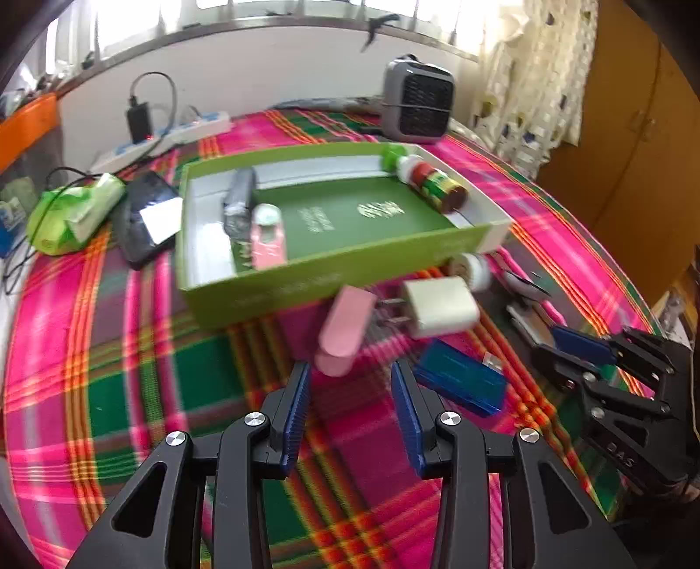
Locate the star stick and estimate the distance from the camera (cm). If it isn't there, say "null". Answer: null
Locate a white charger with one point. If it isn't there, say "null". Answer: 442,307
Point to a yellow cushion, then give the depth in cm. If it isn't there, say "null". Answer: null
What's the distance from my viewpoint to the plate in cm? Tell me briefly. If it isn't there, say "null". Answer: null
